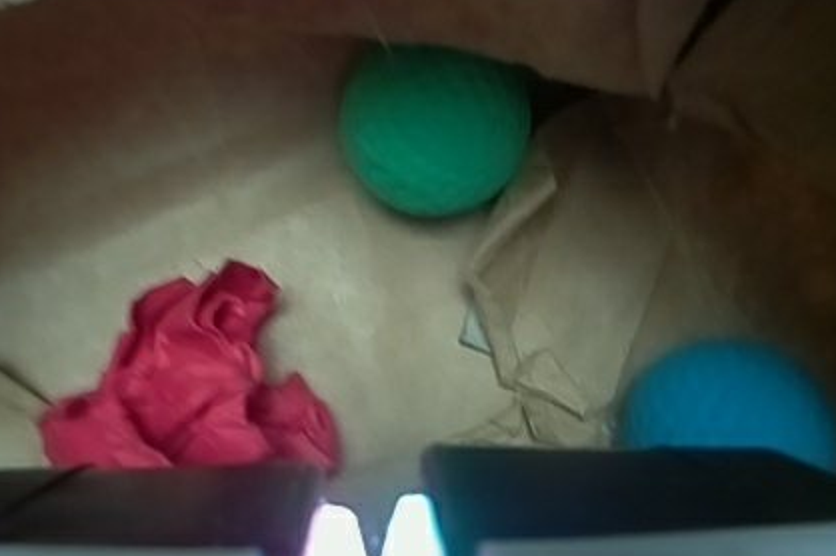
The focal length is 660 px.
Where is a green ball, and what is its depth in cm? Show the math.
Position in the image: (433, 117)
Opposite edges: (341, 131), (529, 131)
Apparent span = 529 - 341 = 188 px
Actual span: about 4.4 cm
Depth = focal length * actual span / apparent span = 660 * 4.4 / 188 = 15.4 cm
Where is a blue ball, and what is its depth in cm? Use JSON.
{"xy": [719, 393], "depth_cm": 13.1}
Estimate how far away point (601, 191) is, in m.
0.179
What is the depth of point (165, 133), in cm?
16.5
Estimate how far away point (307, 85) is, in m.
0.166
